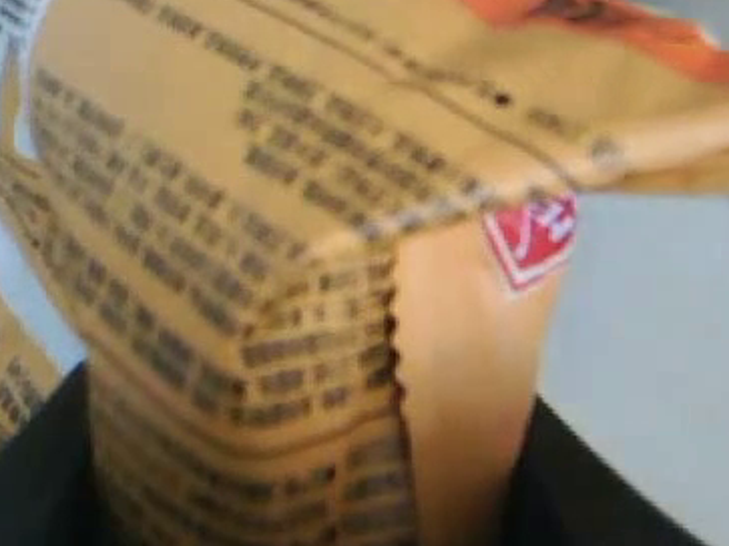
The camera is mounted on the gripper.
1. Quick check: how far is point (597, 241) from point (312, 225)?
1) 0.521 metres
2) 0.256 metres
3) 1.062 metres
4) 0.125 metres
2
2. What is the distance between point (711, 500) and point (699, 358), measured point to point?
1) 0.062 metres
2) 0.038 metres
2
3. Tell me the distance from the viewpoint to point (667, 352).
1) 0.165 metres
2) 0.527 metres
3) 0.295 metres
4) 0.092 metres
3
